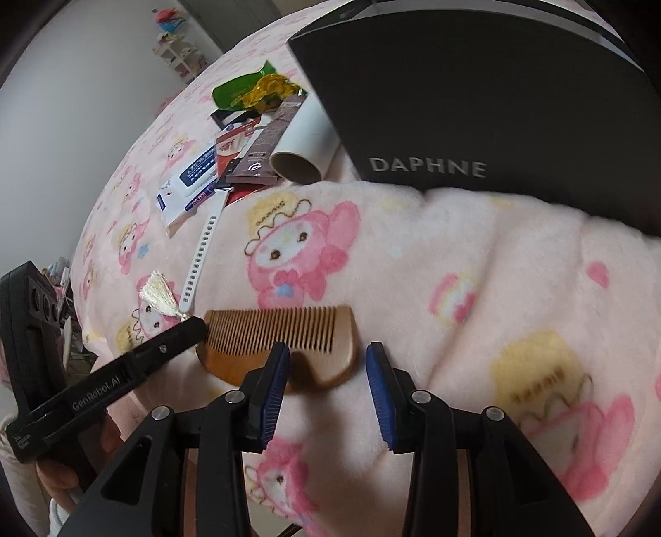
how far is the point at column 275, row 262 from the point at column 348, row 100 in real life
In cm, please.
Looks like 10.4cm.
I'd like the distance from the camera to the point at column 401, row 312. In cm, please.
It's 11.0cm away.
Which object lies further away from the lens, the point at column 465, row 176 or the point at column 366, row 181?
It's the point at column 366, row 181.
At what distance from the camera does the point at column 216, row 154 appear (cm)?
24.6cm, roughly.
Estimate the camera's range to the point at column 185, row 223. In cm, please.
That's 22.4cm.
i need the depth for the point at column 348, row 100
In cm, please.
The camera is 10.5cm from the point at column 348, row 100.
please estimate depth for the point at column 275, row 262
In cm, please.
Its depth is about 15.6cm.
Can you measure the point at column 185, row 223 to the point at column 401, row 312 (cm)?
Best guess: 22.2cm.
